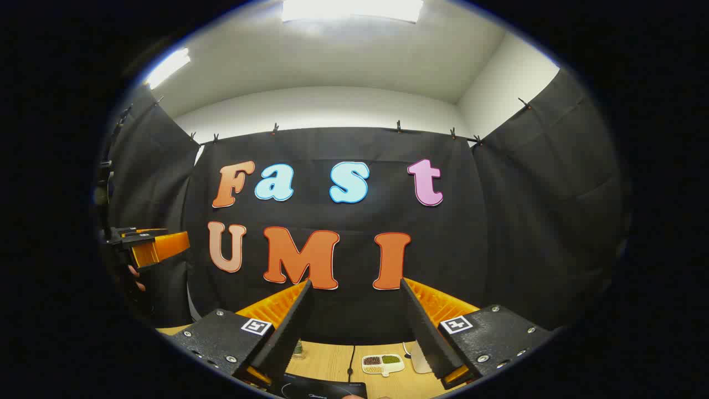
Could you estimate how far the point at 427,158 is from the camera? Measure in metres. around 0.786 m
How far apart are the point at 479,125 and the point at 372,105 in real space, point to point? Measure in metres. around 1.308 m
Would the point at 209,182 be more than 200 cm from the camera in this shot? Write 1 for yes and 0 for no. 0
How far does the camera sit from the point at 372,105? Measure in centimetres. around 173.6 cm
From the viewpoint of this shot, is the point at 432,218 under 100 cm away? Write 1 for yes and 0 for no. 1
